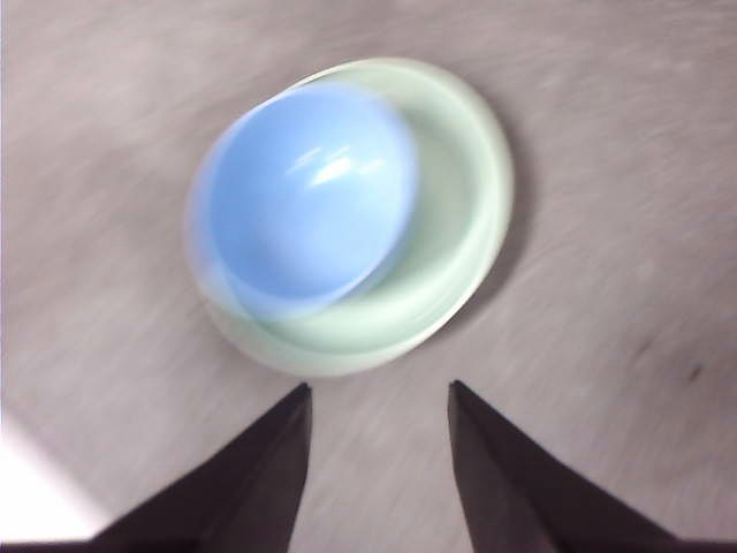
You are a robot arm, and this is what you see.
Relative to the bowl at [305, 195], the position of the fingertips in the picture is lower.
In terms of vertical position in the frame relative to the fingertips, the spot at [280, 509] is further down.
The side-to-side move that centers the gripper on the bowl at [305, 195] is 4.8 centimetres to the left.
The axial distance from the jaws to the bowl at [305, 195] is 23.2 centimetres.
